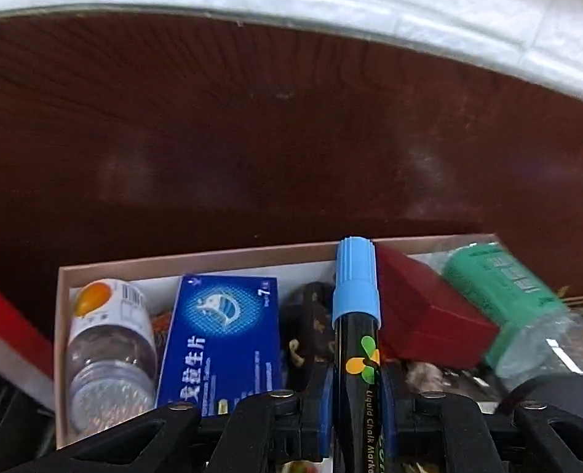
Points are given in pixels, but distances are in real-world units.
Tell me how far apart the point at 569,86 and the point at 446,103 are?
0.118m

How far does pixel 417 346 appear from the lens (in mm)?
228

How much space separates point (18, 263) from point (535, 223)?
38.4 cm

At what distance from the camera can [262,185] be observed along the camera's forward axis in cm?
26.2

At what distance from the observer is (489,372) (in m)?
0.253

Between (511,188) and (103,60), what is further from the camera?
(511,188)

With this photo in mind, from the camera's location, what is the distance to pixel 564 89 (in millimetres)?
263

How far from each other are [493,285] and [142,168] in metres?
0.215

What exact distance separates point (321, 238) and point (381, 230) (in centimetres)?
4.2

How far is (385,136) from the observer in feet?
0.847

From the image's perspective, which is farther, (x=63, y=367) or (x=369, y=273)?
(x=63, y=367)

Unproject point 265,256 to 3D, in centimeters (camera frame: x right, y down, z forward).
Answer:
(-1.5, 1.2, 26.9)

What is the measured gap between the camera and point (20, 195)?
8.74 inches

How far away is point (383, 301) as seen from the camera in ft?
0.811

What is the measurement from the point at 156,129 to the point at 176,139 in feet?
0.039

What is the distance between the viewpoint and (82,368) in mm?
182

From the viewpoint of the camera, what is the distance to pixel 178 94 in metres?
0.214

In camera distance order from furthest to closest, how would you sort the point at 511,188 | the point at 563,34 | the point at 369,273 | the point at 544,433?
the point at 511,188
the point at 563,34
the point at 369,273
the point at 544,433

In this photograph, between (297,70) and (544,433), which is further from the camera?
(297,70)

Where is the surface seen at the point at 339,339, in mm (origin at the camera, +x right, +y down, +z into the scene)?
(15, 34, 147)

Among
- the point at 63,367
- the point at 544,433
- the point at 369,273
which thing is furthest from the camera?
the point at 63,367

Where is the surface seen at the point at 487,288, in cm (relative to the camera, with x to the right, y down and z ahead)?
(12.0, 3.1, 26.2)

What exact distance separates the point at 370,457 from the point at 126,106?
188 millimetres
